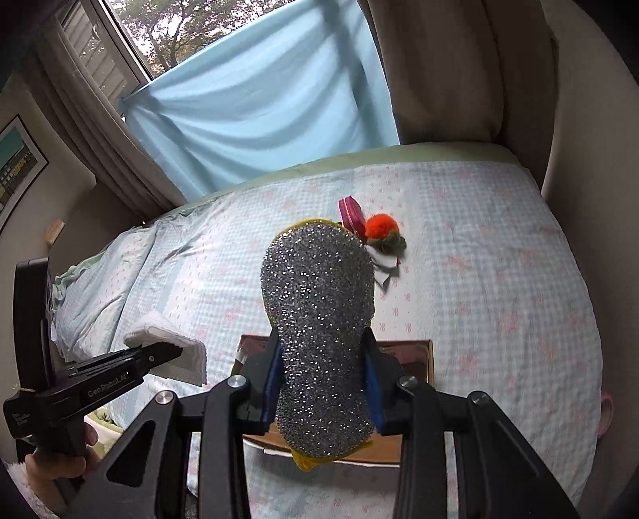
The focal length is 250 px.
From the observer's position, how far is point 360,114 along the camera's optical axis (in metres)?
0.837

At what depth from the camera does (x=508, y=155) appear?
53.6cm

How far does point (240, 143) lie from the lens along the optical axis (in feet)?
3.337

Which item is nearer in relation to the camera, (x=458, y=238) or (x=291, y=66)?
(x=458, y=238)

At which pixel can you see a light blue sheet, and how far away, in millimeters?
[256,96], 797 millimeters

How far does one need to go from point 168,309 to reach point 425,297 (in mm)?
741

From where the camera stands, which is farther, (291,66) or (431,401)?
(291,66)

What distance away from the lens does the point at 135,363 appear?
13.5cm

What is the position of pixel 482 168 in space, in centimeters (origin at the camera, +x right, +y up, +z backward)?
(45.3, 29.1, -53.0)

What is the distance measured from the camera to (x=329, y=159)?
0.795m

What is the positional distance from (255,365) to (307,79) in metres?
1.007

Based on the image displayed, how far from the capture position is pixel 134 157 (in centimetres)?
84.7

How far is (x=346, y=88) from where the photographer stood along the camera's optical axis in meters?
0.746

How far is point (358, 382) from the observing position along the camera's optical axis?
0.097 metres

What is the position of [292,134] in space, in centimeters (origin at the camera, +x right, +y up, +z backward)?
(-11.9, 61.0, -95.3)

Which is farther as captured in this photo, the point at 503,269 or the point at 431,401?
the point at 503,269

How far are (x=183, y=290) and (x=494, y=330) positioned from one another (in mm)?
830

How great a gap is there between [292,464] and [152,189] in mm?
1366
